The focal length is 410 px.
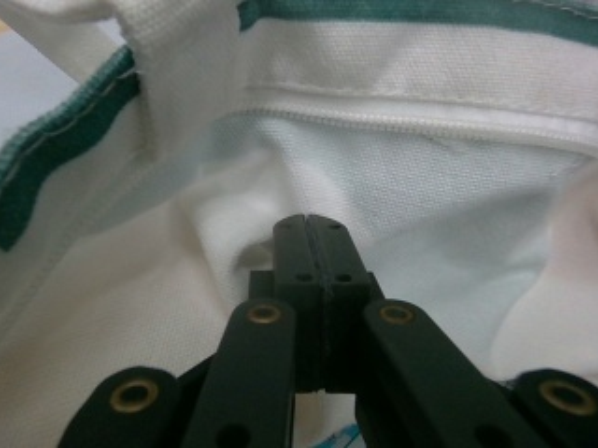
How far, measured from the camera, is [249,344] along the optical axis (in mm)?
63

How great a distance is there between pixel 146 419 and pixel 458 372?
1.71 inches

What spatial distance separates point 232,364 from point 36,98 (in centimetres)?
19.5

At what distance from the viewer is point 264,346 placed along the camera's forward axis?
2.49 inches

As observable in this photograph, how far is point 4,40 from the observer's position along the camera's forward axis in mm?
200

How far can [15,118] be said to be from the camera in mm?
183

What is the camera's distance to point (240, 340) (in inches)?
2.52

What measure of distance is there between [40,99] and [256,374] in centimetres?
19.7

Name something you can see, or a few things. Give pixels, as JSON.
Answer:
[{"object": "green trim band", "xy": [49, 155]}, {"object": "white cloth bag", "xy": [152, 308]}]

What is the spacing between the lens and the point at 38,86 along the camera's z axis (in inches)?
7.56

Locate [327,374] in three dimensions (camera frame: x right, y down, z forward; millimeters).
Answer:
(6, 30, 81)

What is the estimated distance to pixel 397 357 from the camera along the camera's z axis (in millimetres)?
62

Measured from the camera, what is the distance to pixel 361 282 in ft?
0.258

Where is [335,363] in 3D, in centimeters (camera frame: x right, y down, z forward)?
(0.7, 2.7, 8.0)
